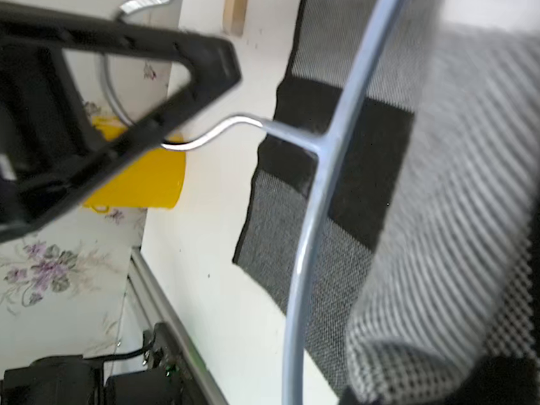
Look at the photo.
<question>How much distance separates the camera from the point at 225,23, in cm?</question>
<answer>The camera is 44.5 cm from the point at 225,23.</answer>
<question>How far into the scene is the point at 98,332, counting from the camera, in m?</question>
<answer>About 0.779 m.</answer>
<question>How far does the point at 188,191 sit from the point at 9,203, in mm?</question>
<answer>That's roughly 392 mm.</answer>
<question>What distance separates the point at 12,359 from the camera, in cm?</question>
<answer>Looks like 74.1 cm.</answer>
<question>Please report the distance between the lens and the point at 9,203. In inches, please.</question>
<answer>5.8 in from the camera.</answer>
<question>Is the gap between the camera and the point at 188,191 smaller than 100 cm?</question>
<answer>yep</answer>
